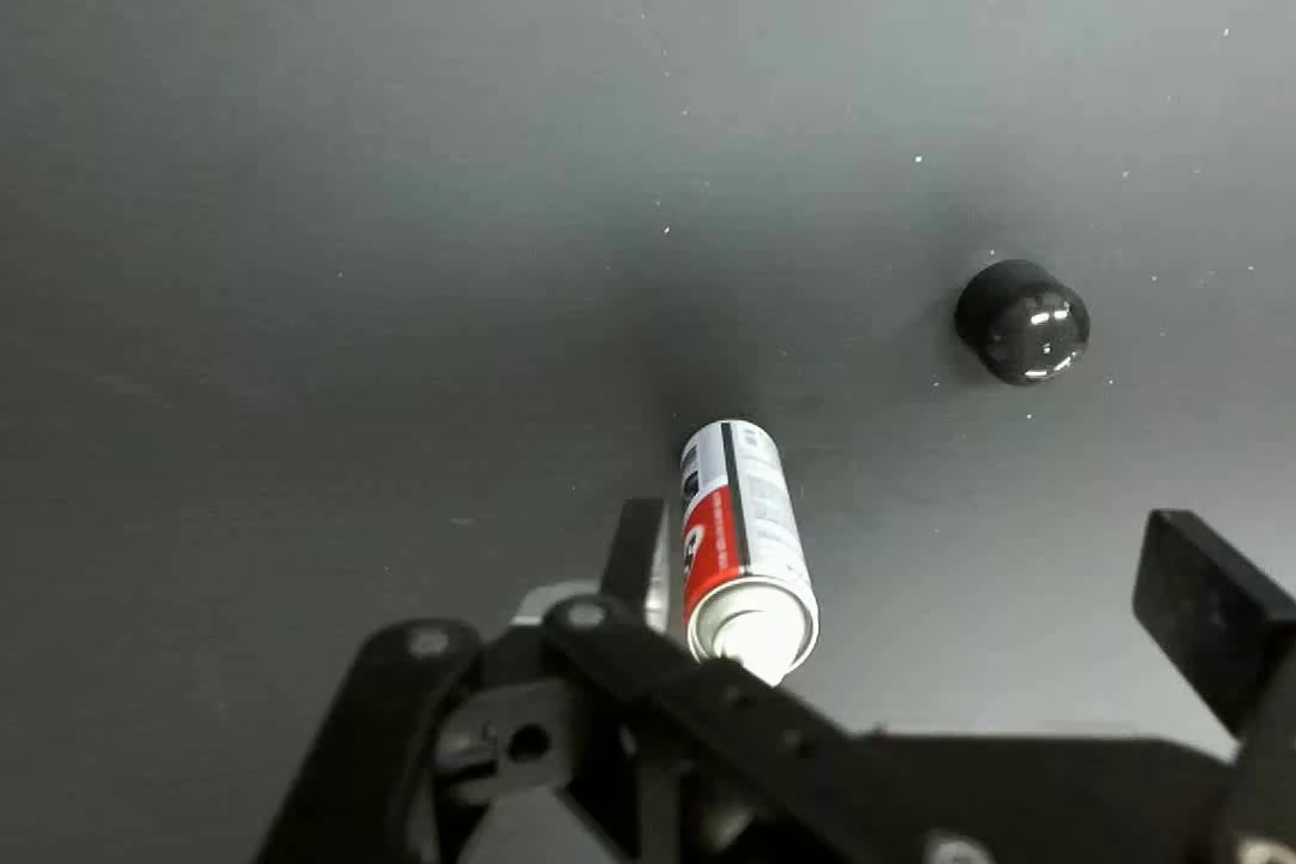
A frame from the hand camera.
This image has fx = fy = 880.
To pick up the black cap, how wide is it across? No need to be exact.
about 65 millimeters
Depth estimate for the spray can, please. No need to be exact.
about 372 millimeters
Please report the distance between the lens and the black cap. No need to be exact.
about 401 millimeters
